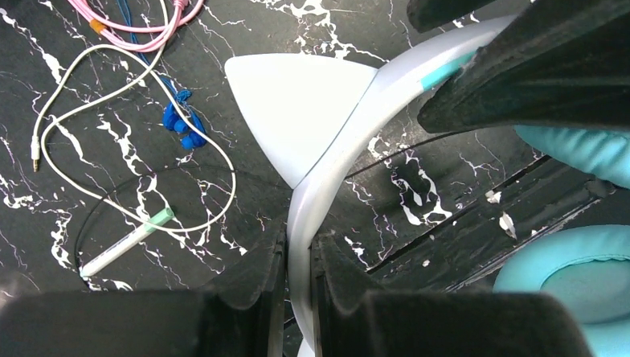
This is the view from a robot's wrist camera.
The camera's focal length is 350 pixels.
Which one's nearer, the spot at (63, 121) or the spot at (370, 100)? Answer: spot at (370, 100)
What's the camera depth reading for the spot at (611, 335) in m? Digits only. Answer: 0.138
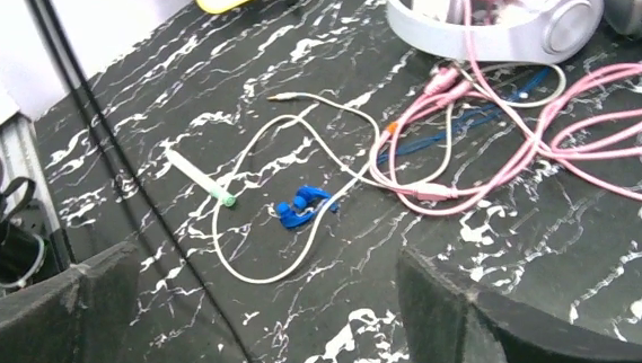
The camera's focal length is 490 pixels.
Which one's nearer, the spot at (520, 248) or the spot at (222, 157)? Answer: spot at (520, 248)
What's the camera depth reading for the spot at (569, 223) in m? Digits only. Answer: 0.374
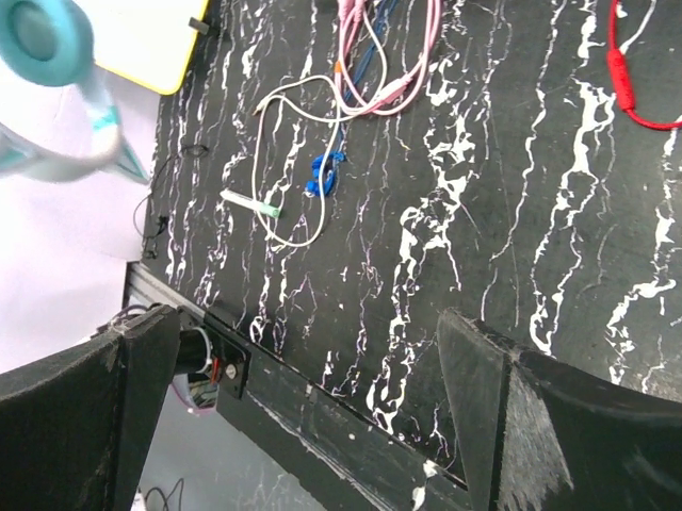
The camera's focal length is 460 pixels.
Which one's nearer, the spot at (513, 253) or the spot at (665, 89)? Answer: spot at (665, 89)
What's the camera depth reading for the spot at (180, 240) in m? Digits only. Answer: 0.739
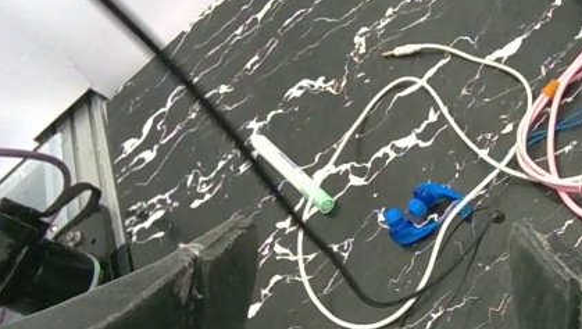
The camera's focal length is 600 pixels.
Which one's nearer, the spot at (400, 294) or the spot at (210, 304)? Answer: spot at (210, 304)
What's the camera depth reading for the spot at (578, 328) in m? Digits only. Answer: 0.085
